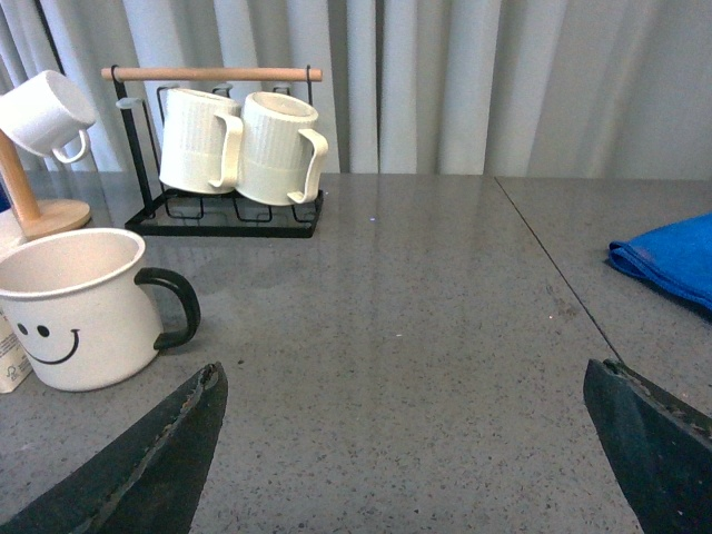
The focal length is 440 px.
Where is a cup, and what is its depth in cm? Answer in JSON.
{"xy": [78, 306], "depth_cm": 26.9}
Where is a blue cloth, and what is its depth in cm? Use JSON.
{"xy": [674, 261], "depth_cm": 42.4}
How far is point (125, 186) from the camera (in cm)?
69.4
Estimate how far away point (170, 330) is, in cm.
36.7
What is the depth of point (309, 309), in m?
0.396
